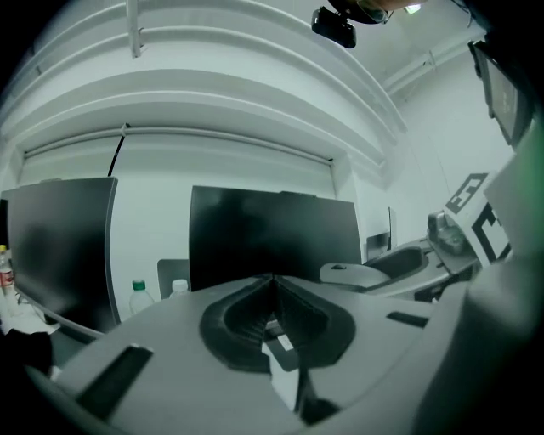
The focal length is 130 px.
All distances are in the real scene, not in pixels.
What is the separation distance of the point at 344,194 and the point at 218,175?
1.043 metres

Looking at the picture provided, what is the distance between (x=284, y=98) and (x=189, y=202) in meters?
0.942

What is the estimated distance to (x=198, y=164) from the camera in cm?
68.1

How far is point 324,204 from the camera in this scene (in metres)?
0.376

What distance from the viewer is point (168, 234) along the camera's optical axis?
56.4 centimetres

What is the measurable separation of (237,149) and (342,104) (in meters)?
1.355

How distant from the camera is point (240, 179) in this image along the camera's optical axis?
2.569 feet

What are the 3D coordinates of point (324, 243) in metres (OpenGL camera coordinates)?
(0.147, -0.079, -0.343)

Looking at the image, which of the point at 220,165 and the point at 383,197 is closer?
the point at 220,165

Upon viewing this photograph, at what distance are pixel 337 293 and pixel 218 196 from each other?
25.7 cm

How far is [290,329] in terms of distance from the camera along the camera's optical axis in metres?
0.076

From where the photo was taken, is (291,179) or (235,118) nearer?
(235,118)

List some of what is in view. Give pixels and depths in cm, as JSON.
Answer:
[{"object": "mouse", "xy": [353, 274], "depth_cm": 12.1}]

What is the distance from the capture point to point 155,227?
536 mm

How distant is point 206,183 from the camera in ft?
2.260

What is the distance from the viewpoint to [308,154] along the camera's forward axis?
41.20 inches

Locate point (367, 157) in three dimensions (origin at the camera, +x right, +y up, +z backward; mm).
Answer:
(1197, 727, -1312)

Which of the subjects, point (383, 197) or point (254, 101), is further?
point (383, 197)
